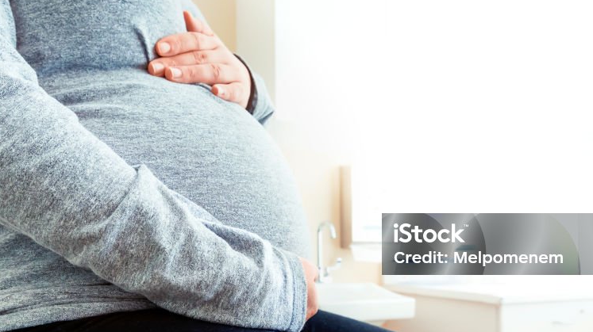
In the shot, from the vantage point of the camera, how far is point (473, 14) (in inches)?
74.3

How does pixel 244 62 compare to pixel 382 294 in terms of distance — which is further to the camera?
pixel 382 294

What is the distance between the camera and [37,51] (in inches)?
28.0

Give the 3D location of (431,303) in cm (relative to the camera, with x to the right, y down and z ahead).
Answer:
(43, 43, 179)

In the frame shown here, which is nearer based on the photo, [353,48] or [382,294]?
[382,294]

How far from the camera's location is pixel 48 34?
28.3 inches

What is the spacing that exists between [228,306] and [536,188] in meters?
1.59

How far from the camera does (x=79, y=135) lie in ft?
1.78

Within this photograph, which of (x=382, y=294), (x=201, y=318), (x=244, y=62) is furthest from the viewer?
(x=382, y=294)

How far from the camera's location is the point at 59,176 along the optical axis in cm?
51

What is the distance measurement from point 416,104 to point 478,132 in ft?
0.76

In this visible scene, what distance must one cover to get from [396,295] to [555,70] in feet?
2.80

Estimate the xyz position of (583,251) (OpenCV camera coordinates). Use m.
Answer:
(0.93, 0.28, 1.83)

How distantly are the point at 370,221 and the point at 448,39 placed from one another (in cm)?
67

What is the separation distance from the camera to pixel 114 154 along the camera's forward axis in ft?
1.83

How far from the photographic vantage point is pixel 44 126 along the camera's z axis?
529mm

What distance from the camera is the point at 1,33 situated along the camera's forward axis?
64 centimetres

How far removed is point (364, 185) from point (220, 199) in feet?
4.27

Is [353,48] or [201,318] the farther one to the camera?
[353,48]

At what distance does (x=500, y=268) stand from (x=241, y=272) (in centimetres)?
158

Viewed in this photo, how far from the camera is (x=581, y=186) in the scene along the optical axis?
5.96 ft

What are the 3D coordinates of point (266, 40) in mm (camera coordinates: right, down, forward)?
(-95, -396, 1801)

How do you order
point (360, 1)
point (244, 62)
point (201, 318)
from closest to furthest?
point (201, 318) → point (244, 62) → point (360, 1)
